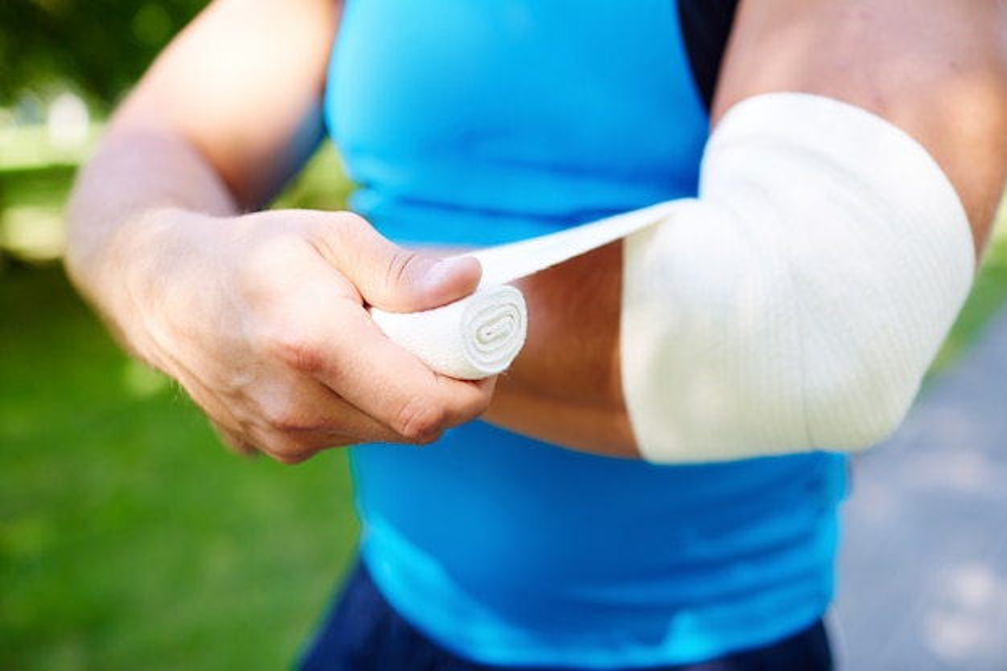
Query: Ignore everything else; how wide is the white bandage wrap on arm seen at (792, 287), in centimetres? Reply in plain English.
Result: In reality, the white bandage wrap on arm seen at (792, 287) is 12.4 cm wide.
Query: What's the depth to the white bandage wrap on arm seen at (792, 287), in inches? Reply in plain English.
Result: The z-distance from the camera to the white bandage wrap on arm seen at (792, 287) is 28.9 in.
